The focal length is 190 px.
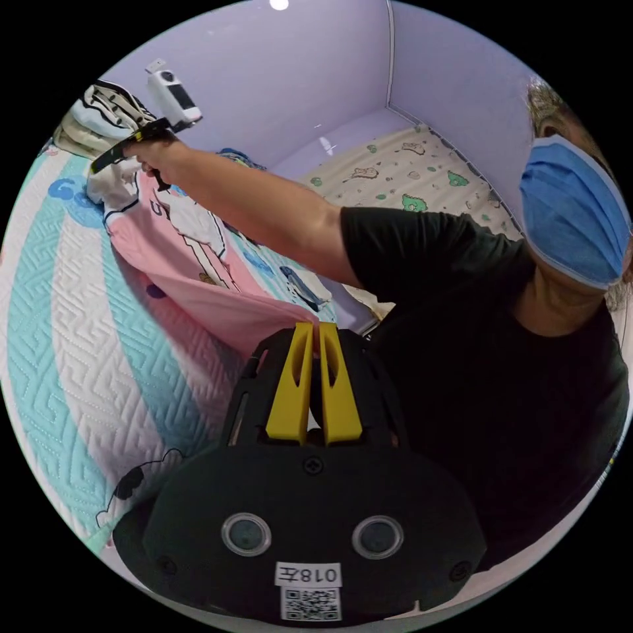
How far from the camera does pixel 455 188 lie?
4.897ft

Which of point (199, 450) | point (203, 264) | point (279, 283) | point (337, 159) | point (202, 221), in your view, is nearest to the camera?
point (199, 450)

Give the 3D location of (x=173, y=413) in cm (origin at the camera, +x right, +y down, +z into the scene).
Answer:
(-19.3, 12.0, 18.3)

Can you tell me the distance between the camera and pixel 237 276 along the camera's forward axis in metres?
0.619

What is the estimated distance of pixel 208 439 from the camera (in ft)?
0.746

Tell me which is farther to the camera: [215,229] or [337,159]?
[337,159]

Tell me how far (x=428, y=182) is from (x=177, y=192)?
236.1 cm

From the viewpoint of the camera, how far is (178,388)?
21.0cm

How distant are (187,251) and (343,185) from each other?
6.319 ft

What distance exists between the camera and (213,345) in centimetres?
32.5

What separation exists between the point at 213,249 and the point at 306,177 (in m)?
1.859

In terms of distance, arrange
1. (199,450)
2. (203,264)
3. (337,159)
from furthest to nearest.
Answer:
(337,159) > (203,264) > (199,450)

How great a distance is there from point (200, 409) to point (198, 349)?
0.348 ft

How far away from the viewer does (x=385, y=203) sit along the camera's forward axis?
165.5cm

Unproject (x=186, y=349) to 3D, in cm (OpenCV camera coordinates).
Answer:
(-22.1, 4.5, 26.3)

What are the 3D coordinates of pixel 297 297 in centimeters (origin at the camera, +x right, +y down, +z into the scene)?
(-15.1, -17.3, 130.6)

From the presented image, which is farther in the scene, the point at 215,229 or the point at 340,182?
the point at 340,182

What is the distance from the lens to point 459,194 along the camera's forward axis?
1497 mm

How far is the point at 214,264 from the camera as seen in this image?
1.734 feet

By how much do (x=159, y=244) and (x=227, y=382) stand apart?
1.222 feet

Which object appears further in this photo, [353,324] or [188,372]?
[353,324]

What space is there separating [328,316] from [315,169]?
174.6cm

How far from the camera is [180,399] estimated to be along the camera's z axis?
20.6cm
